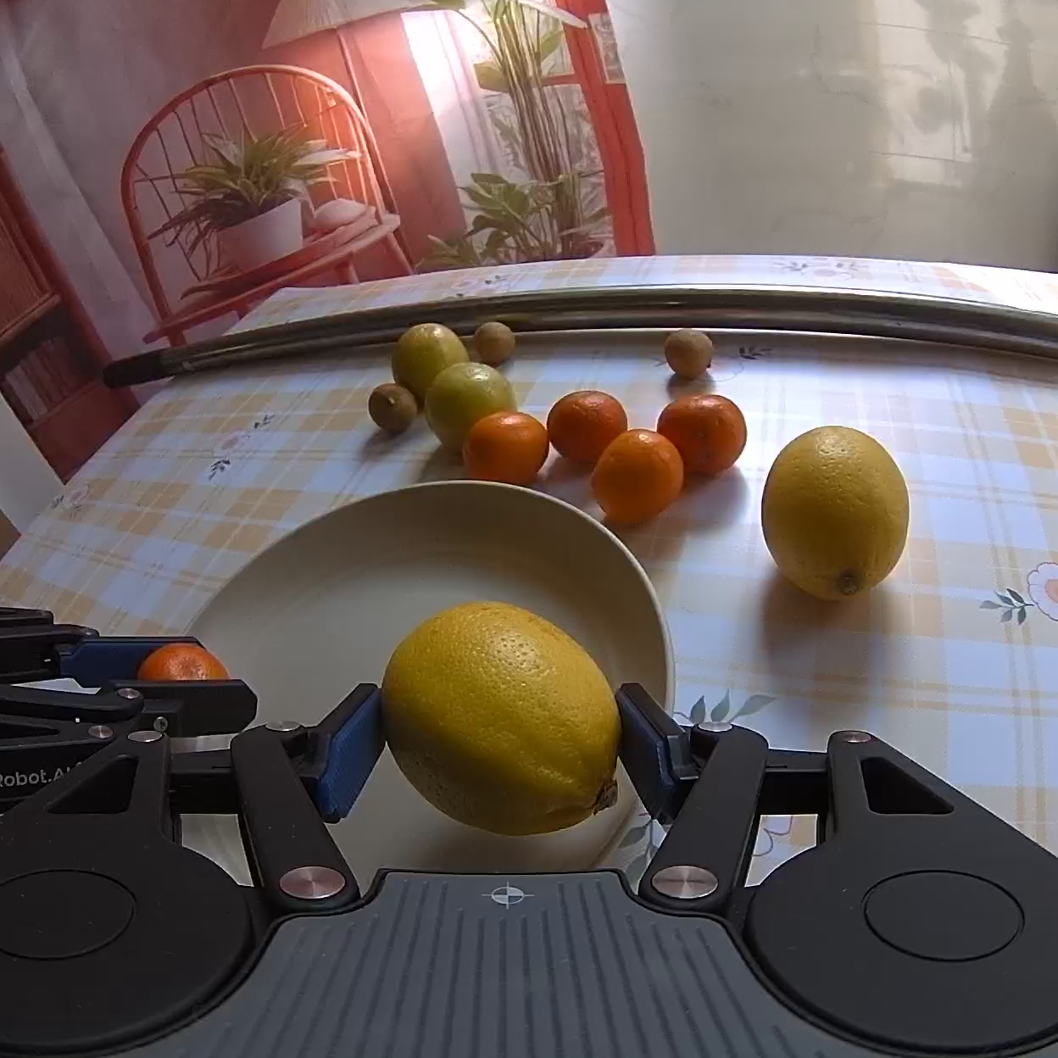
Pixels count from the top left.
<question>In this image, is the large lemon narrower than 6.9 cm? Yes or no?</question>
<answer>Yes</answer>
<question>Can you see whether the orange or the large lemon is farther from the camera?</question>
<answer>The orange</answer>
